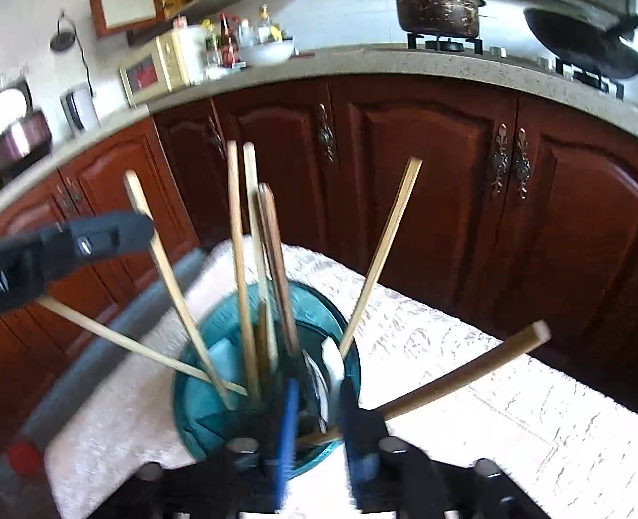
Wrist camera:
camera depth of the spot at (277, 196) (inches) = 36.2
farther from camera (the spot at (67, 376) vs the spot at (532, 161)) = spot at (67, 376)
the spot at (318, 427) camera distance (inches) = 5.1
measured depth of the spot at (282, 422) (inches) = 3.4
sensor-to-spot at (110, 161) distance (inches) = 35.3
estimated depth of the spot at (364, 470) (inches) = 2.7
